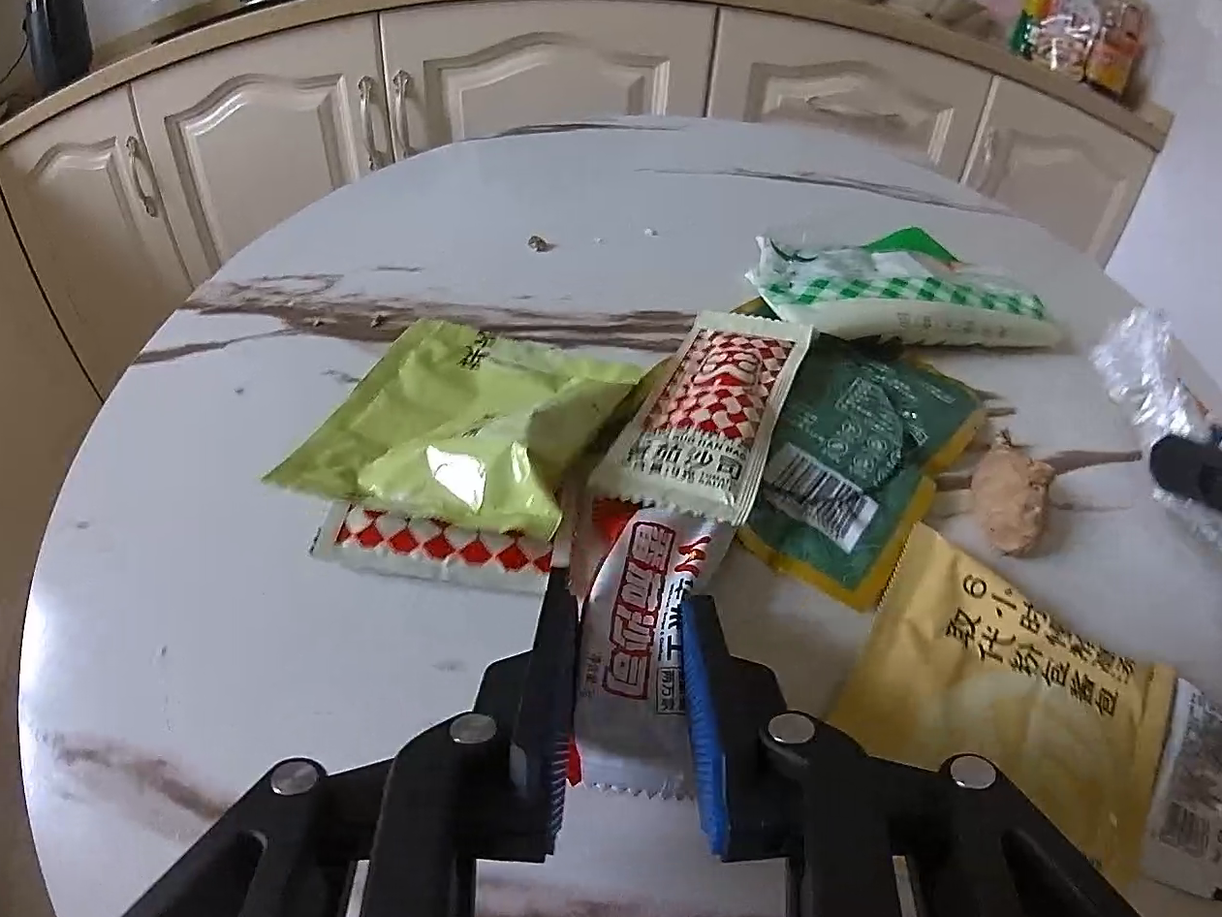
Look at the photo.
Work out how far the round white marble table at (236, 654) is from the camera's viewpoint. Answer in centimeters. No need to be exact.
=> about 12 cm
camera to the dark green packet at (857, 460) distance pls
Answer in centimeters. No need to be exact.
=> about 16 cm
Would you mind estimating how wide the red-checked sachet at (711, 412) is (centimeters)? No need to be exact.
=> about 3 cm
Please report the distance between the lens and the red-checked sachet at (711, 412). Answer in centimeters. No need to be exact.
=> about 15 cm
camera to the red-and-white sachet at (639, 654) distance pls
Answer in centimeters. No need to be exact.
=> about 11 cm
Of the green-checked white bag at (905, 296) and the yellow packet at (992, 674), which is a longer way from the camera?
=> the green-checked white bag
